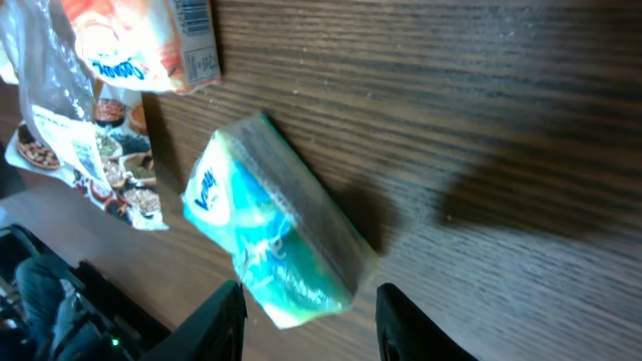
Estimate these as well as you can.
### What would the camera-frame (x right, y forward, z up) coordinates of the white barcode label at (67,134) be, in centimeters, if you shifted the origin to the gripper's fingertips?
-12.5, 6.6, 5.7

### Give me the position of the packet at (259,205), taking the gripper's closed fingertip point as the reference, in centimeters along the camera axes (x right, y forward, z up).
-1.9, 1.2, 2.6

